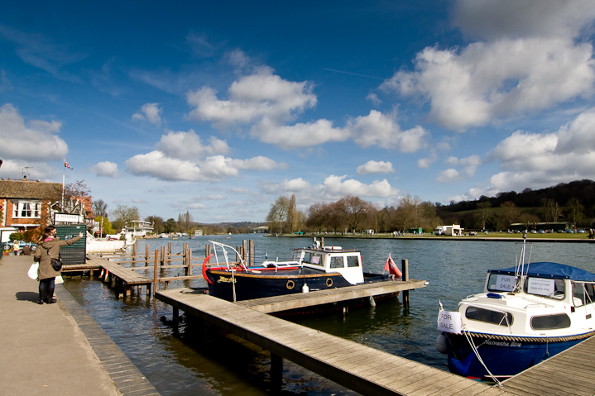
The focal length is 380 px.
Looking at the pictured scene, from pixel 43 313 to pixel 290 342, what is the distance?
7127 millimetres

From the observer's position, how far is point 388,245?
2953 inches

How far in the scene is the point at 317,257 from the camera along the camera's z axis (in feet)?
61.6

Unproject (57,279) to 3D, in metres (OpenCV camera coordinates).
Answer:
(-7.75, 2.63, 12.39)

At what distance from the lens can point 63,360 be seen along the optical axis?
704cm

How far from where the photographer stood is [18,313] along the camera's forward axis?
10.5m

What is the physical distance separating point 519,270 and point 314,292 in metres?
7.74

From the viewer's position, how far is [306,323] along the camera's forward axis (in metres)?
16.1

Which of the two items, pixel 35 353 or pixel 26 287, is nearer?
pixel 35 353

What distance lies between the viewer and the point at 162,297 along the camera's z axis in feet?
50.1

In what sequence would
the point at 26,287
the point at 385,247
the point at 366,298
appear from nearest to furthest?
the point at 26,287
the point at 366,298
the point at 385,247

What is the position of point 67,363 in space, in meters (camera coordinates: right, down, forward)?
(-4.12, 2.97, 6.89)

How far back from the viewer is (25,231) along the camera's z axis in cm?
4447

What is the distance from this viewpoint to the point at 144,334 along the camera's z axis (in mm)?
13784

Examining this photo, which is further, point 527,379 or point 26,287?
point 26,287

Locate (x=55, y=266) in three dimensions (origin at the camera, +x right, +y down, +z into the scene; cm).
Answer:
(-709, 202, 1125)

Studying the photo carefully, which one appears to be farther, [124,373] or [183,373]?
[183,373]

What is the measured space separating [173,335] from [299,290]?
5.47m

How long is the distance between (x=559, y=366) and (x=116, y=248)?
47.0m

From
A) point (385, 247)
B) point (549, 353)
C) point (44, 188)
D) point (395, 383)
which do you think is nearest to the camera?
point (395, 383)

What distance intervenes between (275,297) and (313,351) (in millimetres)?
6899

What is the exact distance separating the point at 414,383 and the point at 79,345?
22.1ft

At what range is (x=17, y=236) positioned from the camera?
41.8 m
